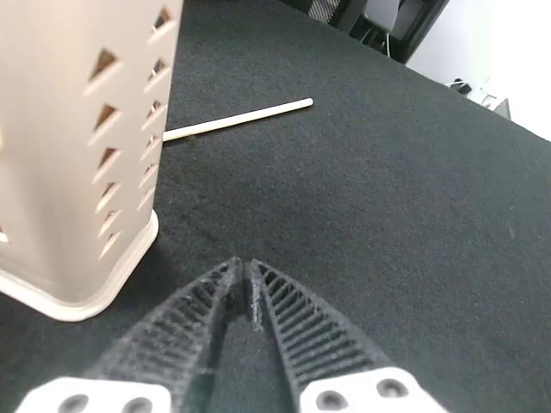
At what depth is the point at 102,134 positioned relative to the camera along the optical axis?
0.340 feet

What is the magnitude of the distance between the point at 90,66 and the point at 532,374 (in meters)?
0.261

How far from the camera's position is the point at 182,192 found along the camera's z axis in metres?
0.225

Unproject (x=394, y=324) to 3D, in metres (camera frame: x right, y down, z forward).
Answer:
(0.067, 0.067, 0.212)

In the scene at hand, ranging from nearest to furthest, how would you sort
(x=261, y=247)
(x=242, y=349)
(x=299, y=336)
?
(x=299, y=336) < (x=242, y=349) < (x=261, y=247)

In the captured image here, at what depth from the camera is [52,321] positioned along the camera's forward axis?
16.7 centimetres

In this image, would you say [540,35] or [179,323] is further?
[540,35]

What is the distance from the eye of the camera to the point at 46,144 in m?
0.091

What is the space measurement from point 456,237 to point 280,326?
0.679 ft

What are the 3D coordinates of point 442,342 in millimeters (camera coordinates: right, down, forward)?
(93, 77, 213)

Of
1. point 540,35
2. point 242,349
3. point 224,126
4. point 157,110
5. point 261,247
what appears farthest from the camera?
point 540,35

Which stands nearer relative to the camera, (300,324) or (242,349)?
(300,324)

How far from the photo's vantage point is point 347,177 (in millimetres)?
270

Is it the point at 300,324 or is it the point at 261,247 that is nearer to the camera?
the point at 300,324

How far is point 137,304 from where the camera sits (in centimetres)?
18.1

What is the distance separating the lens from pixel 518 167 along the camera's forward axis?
0.339 metres

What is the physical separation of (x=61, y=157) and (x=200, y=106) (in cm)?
18.5

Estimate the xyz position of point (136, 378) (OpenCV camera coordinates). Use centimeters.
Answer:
(-2.8, 3.6, 8.1)

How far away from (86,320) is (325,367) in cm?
12.6

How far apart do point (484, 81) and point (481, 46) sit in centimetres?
12.8

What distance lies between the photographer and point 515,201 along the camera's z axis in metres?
0.307

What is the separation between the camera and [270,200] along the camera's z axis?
0.239m

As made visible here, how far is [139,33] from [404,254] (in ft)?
0.661
